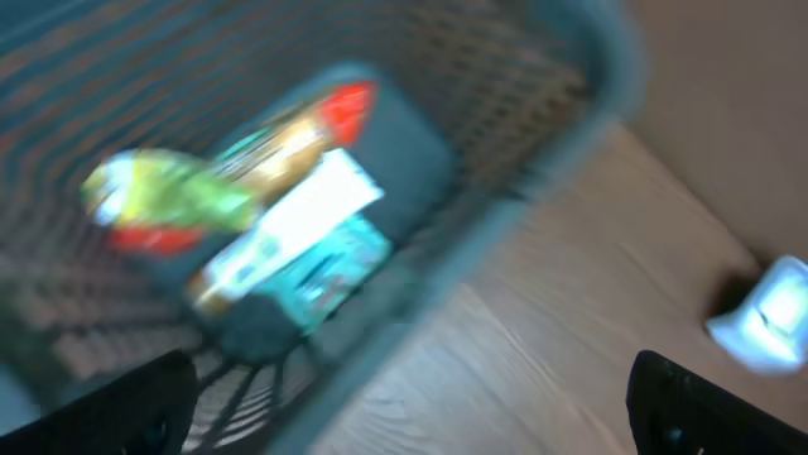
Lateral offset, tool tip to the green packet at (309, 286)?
left 3.9 inches

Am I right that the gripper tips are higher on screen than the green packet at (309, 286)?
no

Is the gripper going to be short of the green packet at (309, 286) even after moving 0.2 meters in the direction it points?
yes

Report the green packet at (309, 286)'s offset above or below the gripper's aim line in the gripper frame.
down 6.7 inches

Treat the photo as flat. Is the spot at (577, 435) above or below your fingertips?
below

